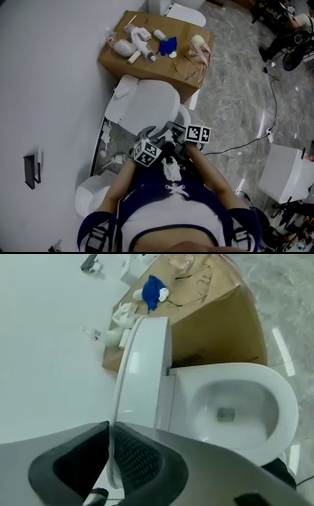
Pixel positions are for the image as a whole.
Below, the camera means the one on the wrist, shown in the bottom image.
(1) What distance is there between the spot at (x=183, y=307) and the spot at (x=86, y=428)? Measure in cm. Format: JSON
Solution: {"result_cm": 43.2}
(2) depth from camera for the spot at (x=151, y=288)
Measure in cm. Format: JSON
Solution: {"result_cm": 48.7}
(3) What's the distance to the spot at (x=86, y=428) from the camera position? Measure in cm. Format: JSON
Solution: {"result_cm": 8.8}
(4) What's the length of the vector from the spot at (x=151, y=288) to the spot at (x=83, y=322)? Measure in cm. Format: JSON
Solution: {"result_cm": 56.4}
(5) Check: the spot at (x=160, y=267) nearer than 20 cm to camera? Format: JSON
Solution: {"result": false}
